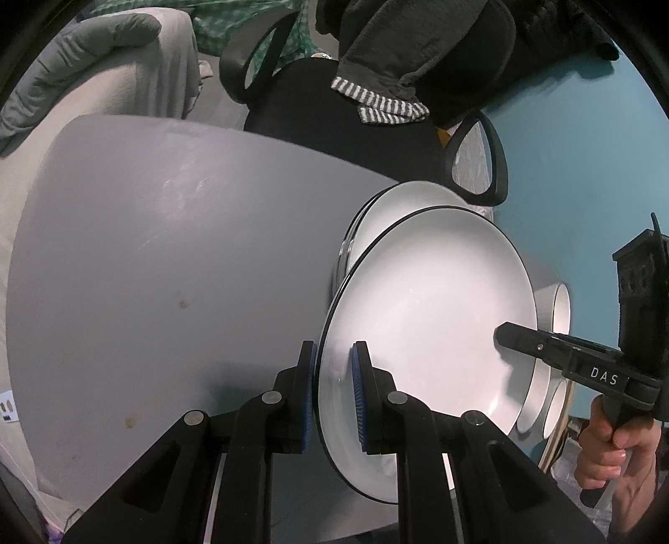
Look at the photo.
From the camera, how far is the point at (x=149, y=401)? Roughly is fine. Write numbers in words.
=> Twelve centimetres
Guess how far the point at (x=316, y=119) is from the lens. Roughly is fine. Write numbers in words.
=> Forty-one centimetres
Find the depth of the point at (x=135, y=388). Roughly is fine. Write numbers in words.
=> Twelve centimetres
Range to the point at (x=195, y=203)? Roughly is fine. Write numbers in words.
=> Fourteen centimetres
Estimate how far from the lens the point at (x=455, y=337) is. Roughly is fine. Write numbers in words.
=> Fourteen centimetres
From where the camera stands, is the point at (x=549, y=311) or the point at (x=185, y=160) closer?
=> The point at (x=185, y=160)
